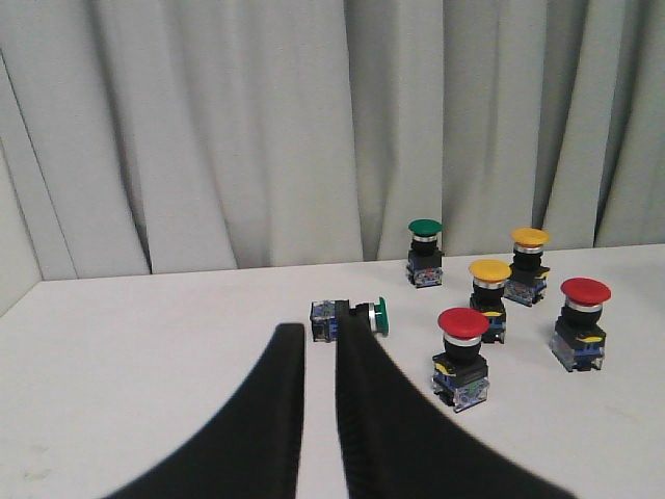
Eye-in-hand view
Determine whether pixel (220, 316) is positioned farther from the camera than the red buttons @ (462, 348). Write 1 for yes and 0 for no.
1

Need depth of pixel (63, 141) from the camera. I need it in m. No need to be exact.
The depth is 0.60 m.

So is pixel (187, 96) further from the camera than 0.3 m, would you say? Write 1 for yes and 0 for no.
1

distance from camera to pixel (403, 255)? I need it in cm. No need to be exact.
I'd say 69 cm.

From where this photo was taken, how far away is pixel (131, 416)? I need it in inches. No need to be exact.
17 in.

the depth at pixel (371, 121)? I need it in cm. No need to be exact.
Depth: 62 cm.

